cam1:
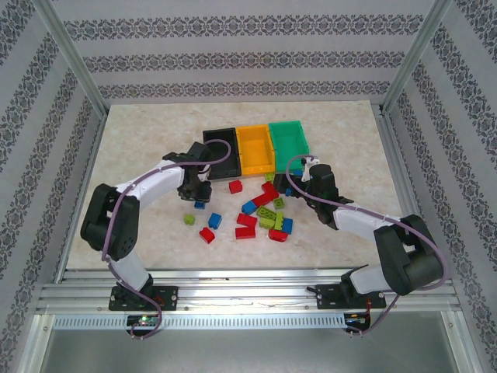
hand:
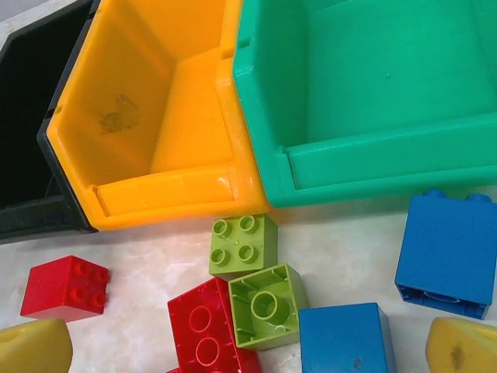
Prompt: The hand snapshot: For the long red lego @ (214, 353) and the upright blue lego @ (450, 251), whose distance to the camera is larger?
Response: long red lego

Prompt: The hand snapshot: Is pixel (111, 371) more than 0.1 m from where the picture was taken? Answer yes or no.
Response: yes

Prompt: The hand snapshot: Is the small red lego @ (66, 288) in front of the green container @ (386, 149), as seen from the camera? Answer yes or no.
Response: no

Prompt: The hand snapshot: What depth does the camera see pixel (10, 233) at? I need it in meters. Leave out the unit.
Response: 0.268

